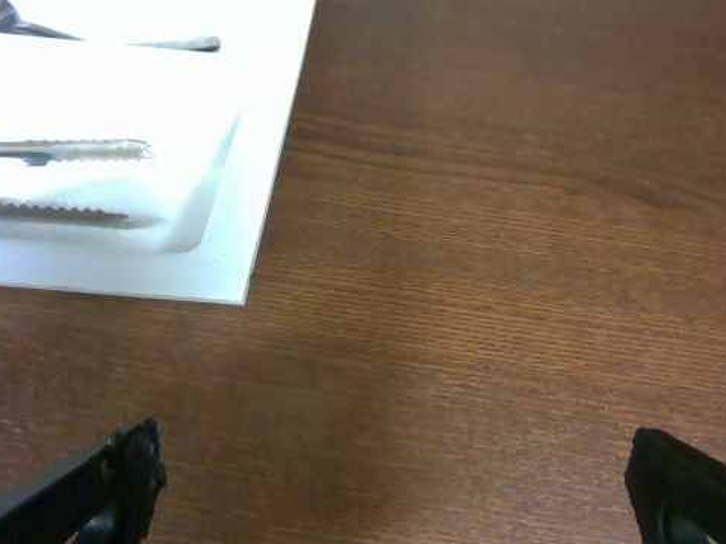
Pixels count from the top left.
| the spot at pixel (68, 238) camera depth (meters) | 0.22 |
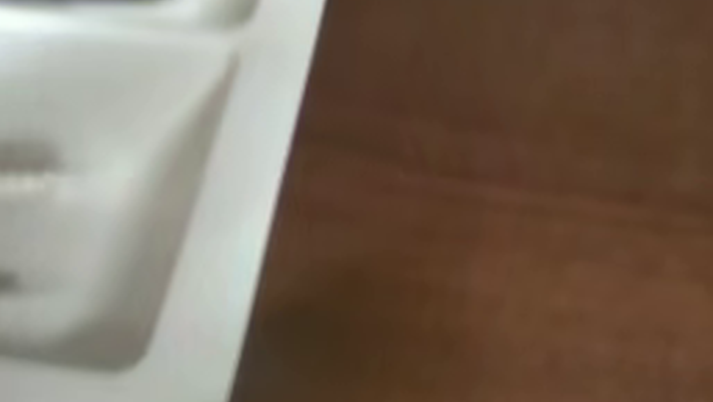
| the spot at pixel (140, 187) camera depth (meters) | 0.27 |
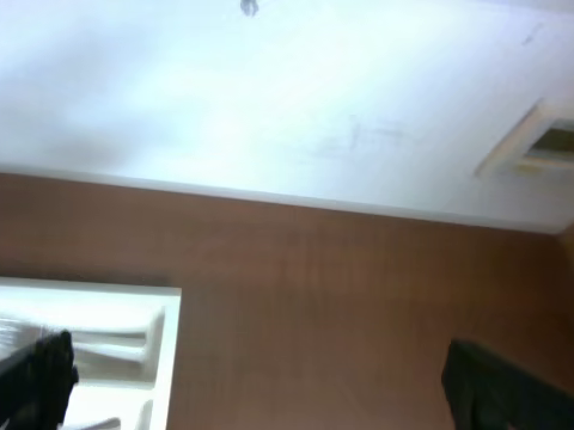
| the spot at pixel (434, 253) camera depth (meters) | 0.65 |
